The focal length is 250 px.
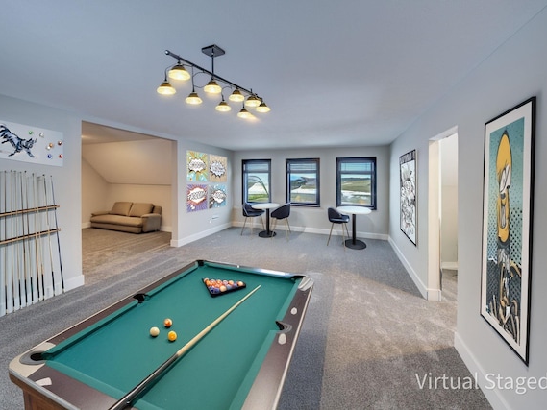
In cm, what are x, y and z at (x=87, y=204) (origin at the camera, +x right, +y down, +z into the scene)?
(-544, -3, 718)

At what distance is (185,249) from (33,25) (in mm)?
4277

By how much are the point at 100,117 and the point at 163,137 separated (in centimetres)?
144

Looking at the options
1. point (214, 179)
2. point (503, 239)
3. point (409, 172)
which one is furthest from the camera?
point (214, 179)

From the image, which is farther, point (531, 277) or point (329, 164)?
point (329, 164)

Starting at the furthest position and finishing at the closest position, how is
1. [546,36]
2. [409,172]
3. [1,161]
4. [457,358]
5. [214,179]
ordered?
[214,179]
[409,172]
[1,161]
[457,358]
[546,36]

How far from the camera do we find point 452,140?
12.2 ft

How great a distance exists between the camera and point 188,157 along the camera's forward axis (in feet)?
18.5

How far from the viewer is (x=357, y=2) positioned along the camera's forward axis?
4.13 feet

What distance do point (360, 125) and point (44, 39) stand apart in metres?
3.74

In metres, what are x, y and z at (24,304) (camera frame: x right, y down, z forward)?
(-2.88, 1.15, 2.83)

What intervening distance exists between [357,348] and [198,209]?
4.77 metres

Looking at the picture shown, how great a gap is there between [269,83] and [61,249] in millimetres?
3378

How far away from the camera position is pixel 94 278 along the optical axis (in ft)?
11.9

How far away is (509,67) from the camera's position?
5.20ft

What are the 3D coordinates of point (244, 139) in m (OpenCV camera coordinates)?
(-0.64, -1.42, 5.45)

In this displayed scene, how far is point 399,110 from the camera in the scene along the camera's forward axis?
10.5 ft

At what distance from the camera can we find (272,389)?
981 millimetres

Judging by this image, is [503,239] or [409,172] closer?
[503,239]

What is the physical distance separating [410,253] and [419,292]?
2.67ft

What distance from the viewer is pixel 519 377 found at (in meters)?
1.47

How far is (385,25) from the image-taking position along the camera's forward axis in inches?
57.1
